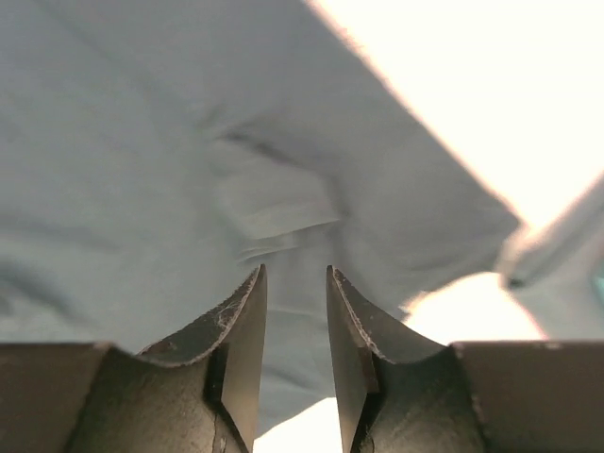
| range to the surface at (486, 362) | 3 cm |
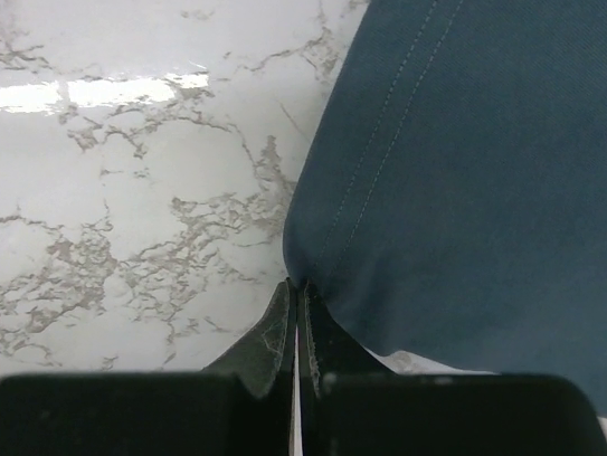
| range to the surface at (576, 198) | 15 cm |
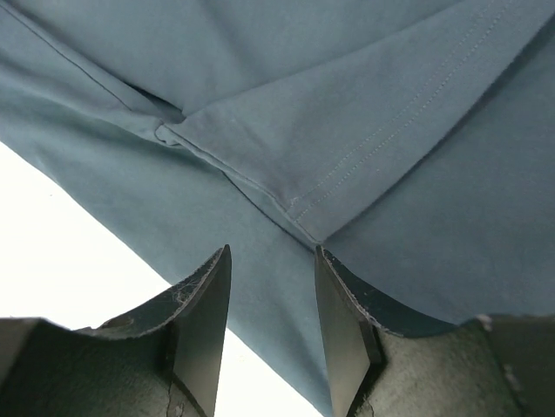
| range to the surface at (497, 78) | 15 cm |
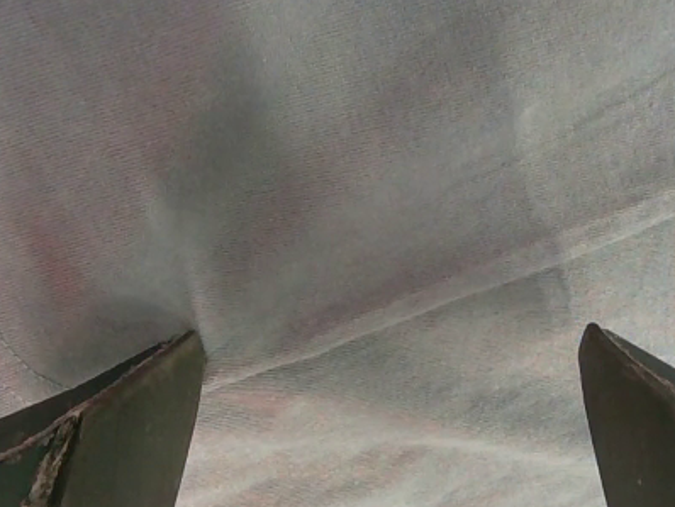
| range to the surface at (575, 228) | 15 cm |
